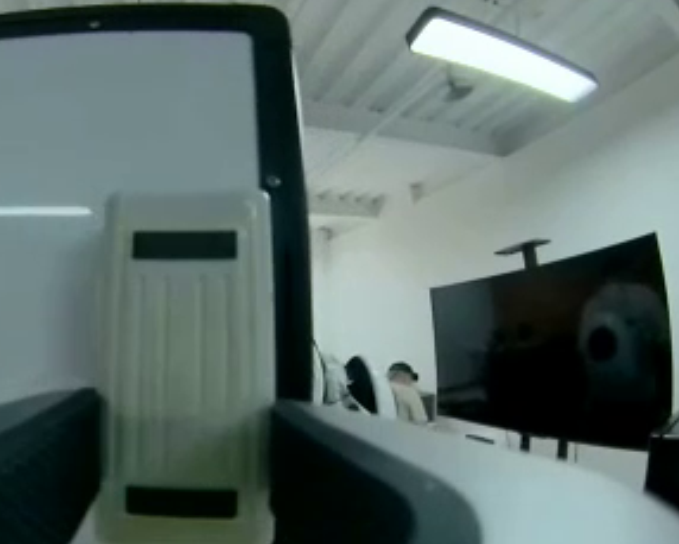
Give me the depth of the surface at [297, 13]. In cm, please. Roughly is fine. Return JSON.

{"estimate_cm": 150}

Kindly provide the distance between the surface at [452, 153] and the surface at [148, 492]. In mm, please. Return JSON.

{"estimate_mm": 3323}

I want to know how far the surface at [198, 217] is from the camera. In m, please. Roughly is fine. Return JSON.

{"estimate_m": 0.10}

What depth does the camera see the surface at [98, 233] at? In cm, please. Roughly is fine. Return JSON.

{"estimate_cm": 12}

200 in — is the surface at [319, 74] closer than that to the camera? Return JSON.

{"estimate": true}

